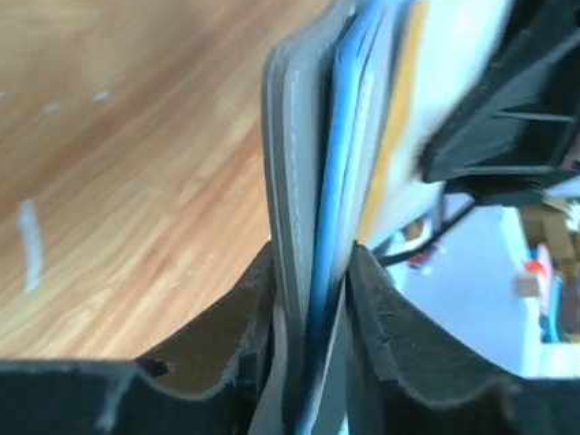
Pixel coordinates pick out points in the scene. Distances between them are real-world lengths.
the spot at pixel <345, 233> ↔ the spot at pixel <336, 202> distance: 1.0 cm
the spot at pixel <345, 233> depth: 12.7 cm
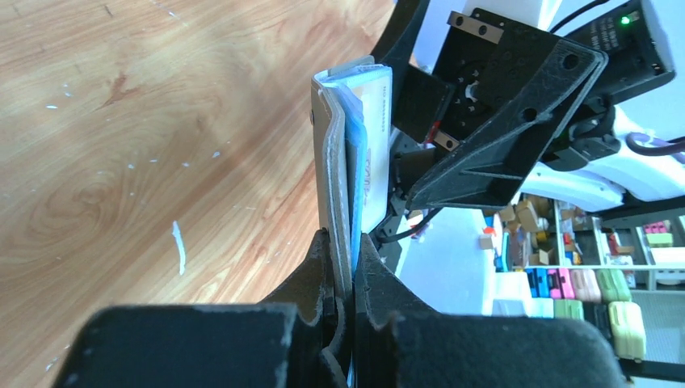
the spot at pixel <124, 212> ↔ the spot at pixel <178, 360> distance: 20.0 cm
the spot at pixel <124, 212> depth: 19.7 cm
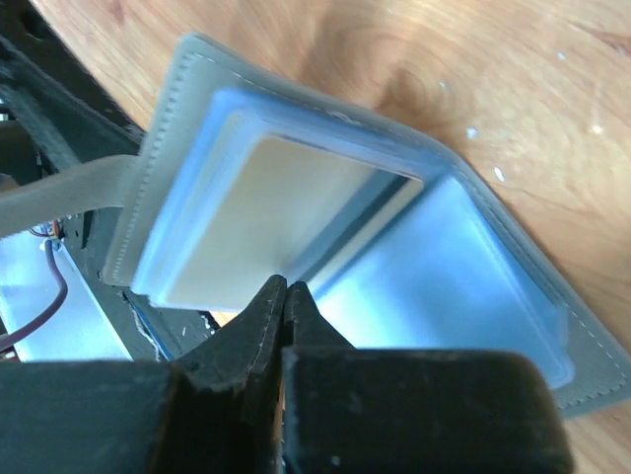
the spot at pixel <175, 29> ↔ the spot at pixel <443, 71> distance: 14.9 cm
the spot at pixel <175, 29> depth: 21.1 cm
